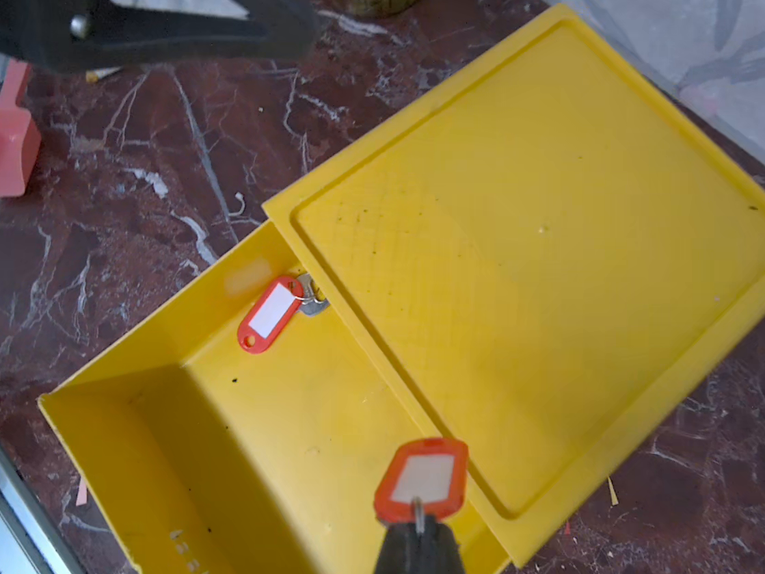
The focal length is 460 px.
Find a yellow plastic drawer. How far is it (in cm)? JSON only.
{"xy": [214, 469], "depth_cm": 25.9}
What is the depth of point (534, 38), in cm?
25.5
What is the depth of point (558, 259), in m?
0.222
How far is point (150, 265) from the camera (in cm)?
45.1
